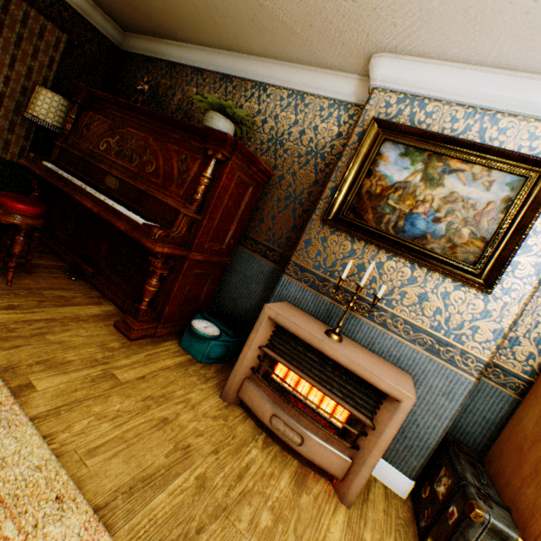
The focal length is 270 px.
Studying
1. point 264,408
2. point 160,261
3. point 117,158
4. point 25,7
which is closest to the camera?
point 264,408

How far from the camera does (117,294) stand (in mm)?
2966

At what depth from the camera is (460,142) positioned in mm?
2090

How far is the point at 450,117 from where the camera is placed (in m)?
2.18

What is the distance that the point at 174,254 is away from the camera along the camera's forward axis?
2.53m

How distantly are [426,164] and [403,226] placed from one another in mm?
534

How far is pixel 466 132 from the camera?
83.9 inches

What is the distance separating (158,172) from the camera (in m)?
2.75

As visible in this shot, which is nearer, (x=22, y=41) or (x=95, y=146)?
(x=95, y=146)

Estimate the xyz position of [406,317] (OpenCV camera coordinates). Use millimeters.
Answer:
(1118, 387, 2231)

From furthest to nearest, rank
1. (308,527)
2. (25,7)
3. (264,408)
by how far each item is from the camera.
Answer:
(25,7) → (264,408) → (308,527)

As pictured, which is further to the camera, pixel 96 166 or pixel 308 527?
pixel 96 166

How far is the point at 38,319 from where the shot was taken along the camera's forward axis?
2189mm

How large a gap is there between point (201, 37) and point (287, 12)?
61.8 inches

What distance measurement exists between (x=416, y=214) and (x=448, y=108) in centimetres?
88

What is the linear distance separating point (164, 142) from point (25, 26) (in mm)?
2661

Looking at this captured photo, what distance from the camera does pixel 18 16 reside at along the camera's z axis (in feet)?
10.8

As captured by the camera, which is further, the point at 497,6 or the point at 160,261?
the point at 160,261

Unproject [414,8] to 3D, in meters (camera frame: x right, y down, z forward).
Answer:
(0.97, -1.77, 1.84)

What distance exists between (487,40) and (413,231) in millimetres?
1317

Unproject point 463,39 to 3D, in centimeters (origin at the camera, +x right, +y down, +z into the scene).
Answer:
(134, -160, 188)

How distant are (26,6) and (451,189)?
5253mm

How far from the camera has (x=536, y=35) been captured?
165 centimetres
